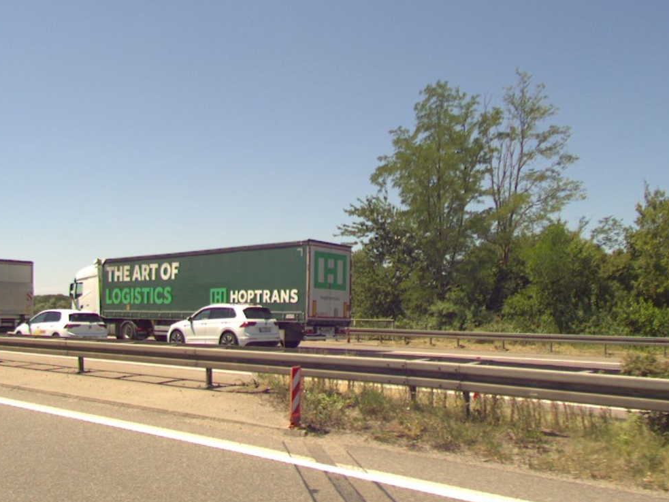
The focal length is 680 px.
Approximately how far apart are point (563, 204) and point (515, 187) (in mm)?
4574

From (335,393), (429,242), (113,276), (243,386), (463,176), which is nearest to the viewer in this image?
(335,393)

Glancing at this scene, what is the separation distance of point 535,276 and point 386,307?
791cm

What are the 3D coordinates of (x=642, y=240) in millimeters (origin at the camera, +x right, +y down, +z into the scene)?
(12944, -399, 29237)

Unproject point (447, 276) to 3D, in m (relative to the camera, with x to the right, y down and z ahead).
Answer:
(5.84, 1.33, 35.40)

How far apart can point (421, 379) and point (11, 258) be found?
29343 millimetres

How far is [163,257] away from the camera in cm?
2985

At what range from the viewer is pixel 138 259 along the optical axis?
31.1m

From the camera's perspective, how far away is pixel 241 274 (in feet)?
87.4

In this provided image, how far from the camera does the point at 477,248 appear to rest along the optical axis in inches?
1391

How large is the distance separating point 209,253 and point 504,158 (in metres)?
17.1

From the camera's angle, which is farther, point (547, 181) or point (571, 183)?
point (547, 181)

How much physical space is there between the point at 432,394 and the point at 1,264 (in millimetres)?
29181

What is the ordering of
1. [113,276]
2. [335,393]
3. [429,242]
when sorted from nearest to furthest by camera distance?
[335,393], [113,276], [429,242]

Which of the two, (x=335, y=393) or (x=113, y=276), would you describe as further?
(x=113, y=276)

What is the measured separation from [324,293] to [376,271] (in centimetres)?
222

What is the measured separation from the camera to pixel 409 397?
8.57 m

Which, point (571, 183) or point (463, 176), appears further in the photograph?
point (463, 176)

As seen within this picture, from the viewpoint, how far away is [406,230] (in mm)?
37081

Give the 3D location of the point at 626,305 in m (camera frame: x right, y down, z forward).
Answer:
(12.28, 2.27, 29.03)

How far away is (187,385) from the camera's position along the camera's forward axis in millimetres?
11595

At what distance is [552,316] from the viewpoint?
29.8 metres

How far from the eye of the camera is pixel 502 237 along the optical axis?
32.6 meters
